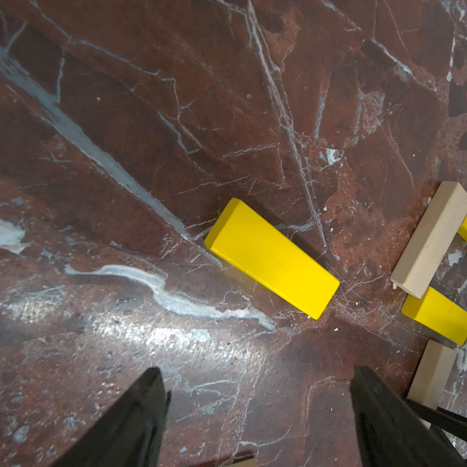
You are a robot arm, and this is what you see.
How big a vertical shift, in the gripper's frame, aims the gripper at the lone yellow bar seen at [272, 258]? Use a full sentence.
Answer:
In tool coordinates, the vertical delta from the gripper's pointing axis to the lone yellow bar seen at [272, 258] is 0.2 inches up.
Does the placed pale wood bar seen at [429, 238] appear on the left or right relative to the tool tip? Use a full sentence.
Answer:
With the gripper as reference, the placed pale wood bar seen at [429, 238] sits to the right.
How far should the hand move laterally to line up with the lone yellow bar seen at [272, 258]? Use a full sentence.
Answer:
The lateral shift required before the jaws line up with the lone yellow bar seen at [272, 258] is 0.3 inches right.
How far in the gripper's pointing direction does the placed pale wood bar seen at [429, 238] lie beyond the fingertips? Use a full sentence.
Answer:
The approach-axis offset between the TCP and the placed pale wood bar seen at [429, 238] is 4.8 inches.
Say the depth of the lone yellow bar seen at [272, 258]. Use a full sentence.
Answer:
The camera is separated from the lone yellow bar seen at [272, 258] by 6.0 inches.
